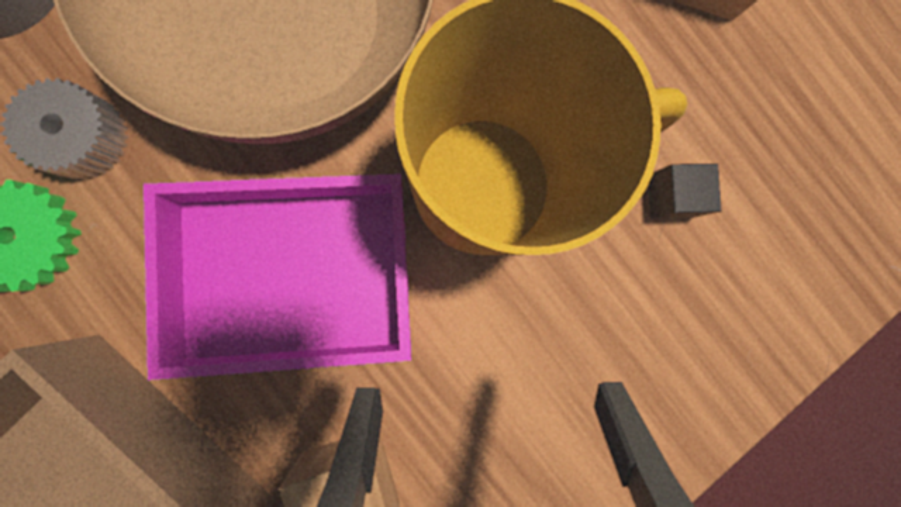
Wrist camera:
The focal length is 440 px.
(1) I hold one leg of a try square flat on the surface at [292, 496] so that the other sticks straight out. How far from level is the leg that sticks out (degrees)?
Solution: approx. 90°
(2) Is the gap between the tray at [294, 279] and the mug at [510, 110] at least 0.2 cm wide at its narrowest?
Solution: yes
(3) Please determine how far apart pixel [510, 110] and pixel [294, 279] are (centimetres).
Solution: approx. 12.3 cm
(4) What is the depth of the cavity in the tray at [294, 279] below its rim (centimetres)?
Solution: approx. 2.0 cm
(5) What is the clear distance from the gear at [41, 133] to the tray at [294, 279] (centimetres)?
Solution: approx. 2.9 cm
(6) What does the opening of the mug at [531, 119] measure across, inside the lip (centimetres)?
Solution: approx. 7.2 cm
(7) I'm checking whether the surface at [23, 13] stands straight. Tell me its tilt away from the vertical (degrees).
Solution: approx. 0°
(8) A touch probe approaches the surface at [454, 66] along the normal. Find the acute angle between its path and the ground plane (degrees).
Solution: approx. 3°
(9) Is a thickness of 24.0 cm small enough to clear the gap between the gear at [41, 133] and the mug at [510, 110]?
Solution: no
